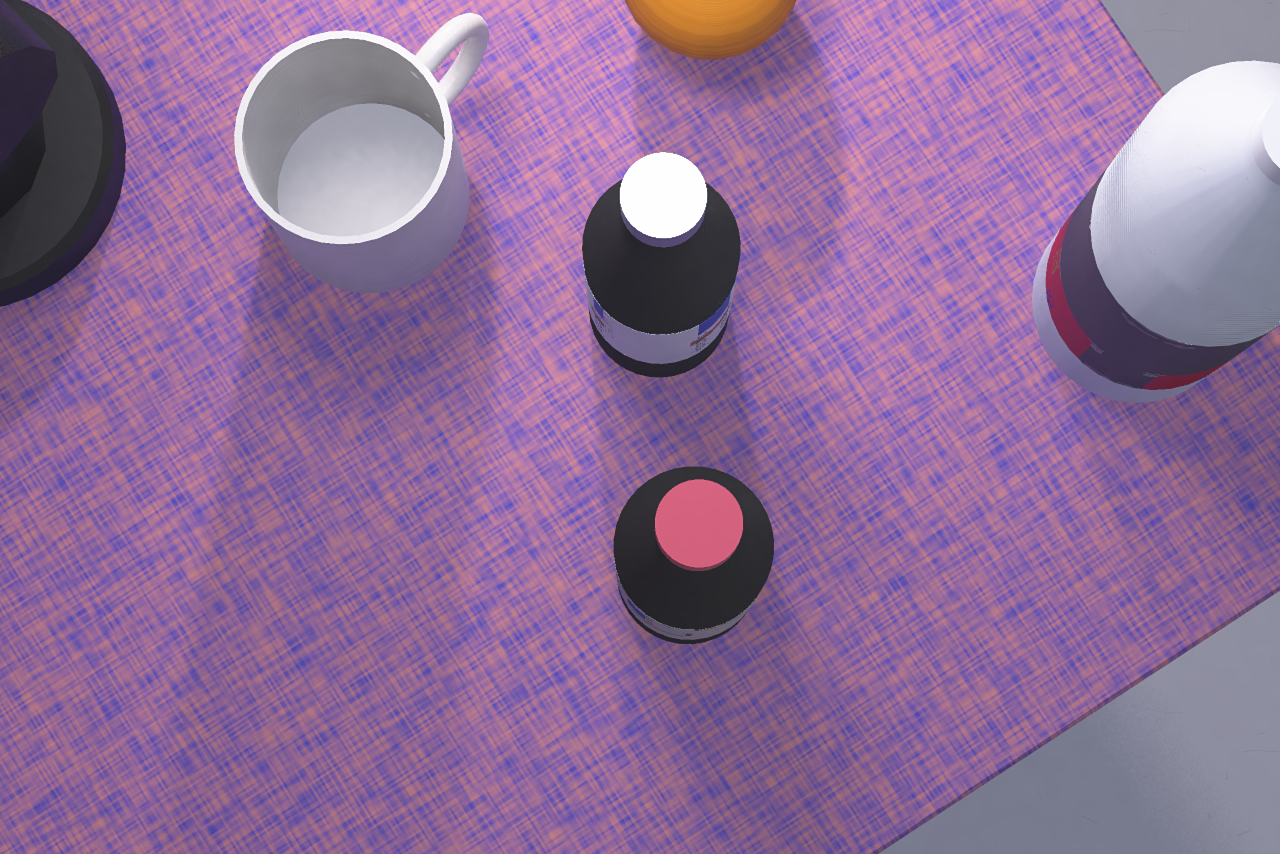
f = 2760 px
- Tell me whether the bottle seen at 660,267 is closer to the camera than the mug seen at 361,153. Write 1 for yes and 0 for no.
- 1
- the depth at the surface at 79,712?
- 1160 millimeters
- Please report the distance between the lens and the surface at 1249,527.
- 1169 millimeters
